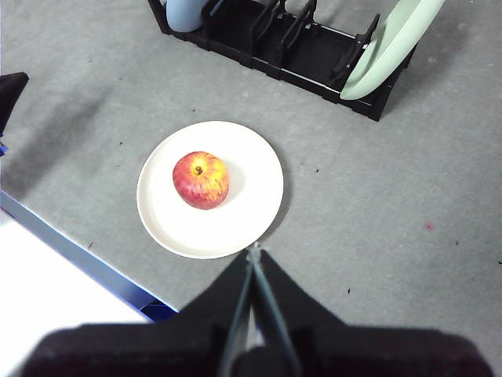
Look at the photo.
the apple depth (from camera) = 44 centimeters
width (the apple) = 7 centimeters
